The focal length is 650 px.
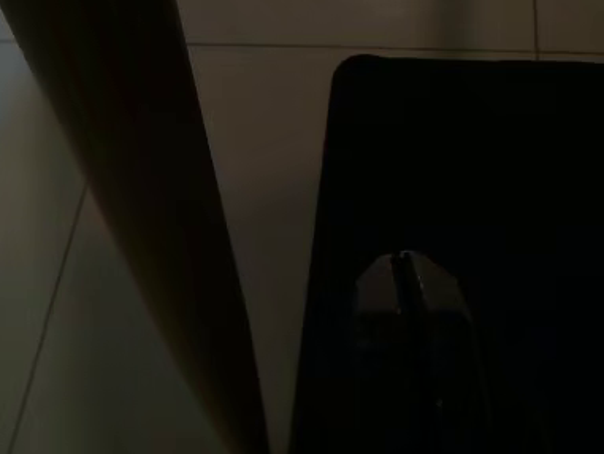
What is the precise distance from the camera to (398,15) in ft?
2.96

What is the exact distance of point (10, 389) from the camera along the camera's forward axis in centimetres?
79.3

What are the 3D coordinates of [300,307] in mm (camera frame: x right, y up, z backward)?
(-1, -93, -761)

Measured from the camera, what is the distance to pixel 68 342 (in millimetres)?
804

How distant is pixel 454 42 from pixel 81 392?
0.65 metres

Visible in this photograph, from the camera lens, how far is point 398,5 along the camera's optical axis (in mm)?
909

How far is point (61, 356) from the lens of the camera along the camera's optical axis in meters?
0.80

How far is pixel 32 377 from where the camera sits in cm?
79.4

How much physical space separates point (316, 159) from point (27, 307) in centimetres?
39.8

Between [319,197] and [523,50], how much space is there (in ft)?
1.15

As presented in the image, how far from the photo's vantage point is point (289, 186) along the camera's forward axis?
2.698 feet

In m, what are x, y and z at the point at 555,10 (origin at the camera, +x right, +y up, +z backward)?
(0.358, 0.306, -0.872)

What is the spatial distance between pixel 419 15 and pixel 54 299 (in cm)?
61.3

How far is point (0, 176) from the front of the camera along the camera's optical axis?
89.2 centimetres

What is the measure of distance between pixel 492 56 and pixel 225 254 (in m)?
0.66

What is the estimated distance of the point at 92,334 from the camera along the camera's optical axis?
31.60 inches

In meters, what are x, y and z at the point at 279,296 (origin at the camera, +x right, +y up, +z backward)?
(-0.025, -0.080, -0.771)

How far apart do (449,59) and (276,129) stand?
0.26 meters
